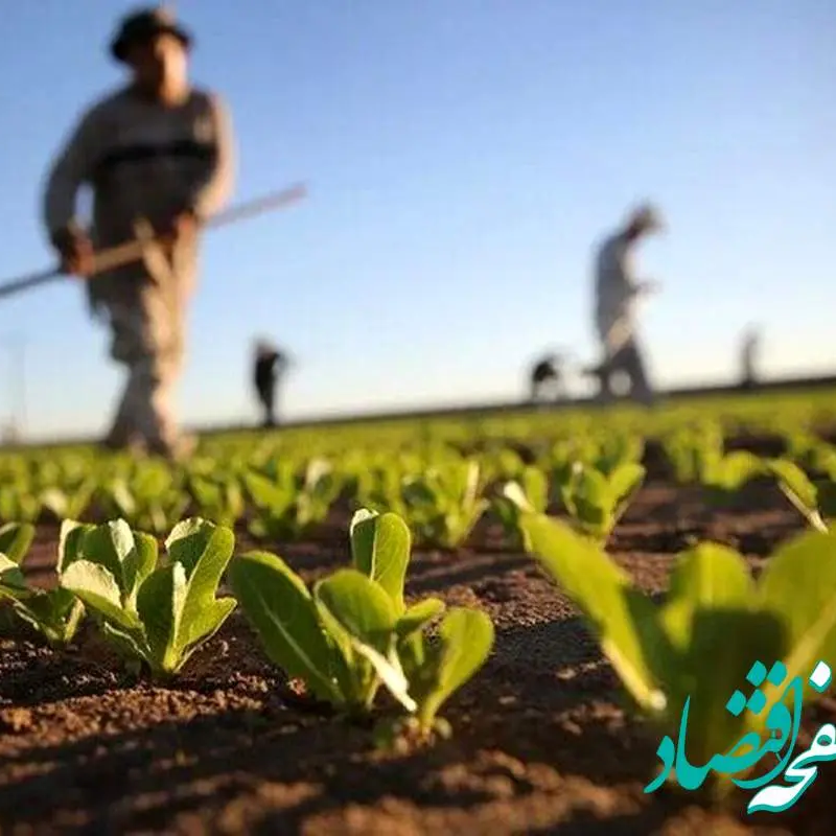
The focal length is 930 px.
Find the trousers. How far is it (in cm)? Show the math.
Location: (146, 364)
Endpoints: (146, 445), (147, 282)
Span in the image = √((147 − 146)² + (445 − 282)²) = 163 px
Physical span ≈ 77.6 cm
Depth = focal length × physical span ÷ span in the image = 930 × 77.6 ÷ 163 = 442.7 cm
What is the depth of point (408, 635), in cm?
132.7
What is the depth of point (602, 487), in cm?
189.5
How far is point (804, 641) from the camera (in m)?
1.214
